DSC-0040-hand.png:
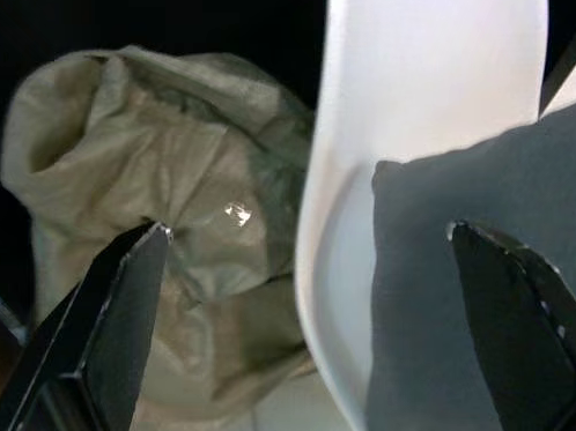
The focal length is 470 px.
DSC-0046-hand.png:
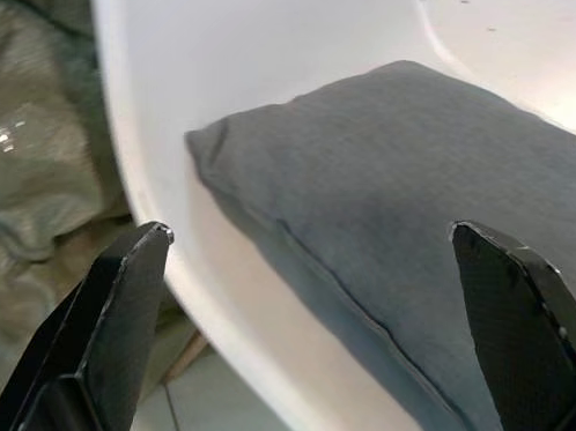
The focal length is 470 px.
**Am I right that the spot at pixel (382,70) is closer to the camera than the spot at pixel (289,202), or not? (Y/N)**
N.

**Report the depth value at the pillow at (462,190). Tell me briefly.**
The depth is 31.8 centimetres.

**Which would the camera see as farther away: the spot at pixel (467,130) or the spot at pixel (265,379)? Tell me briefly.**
The spot at pixel (467,130) is the more distant one.

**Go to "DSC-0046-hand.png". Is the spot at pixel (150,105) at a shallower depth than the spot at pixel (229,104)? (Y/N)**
Y.

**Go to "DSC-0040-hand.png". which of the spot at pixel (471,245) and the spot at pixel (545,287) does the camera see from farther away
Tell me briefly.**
the spot at pixel (471,245)

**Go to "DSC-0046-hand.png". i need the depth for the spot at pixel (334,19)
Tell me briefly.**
That's 44.6 centimetres.

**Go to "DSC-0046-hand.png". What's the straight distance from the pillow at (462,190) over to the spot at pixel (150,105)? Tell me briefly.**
That's roughly 22.0 centimetres.

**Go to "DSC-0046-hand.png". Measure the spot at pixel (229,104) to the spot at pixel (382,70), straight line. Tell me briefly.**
My estimate is 17.0 centimetres.

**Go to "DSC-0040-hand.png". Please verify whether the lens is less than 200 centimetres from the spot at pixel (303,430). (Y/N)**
Y.

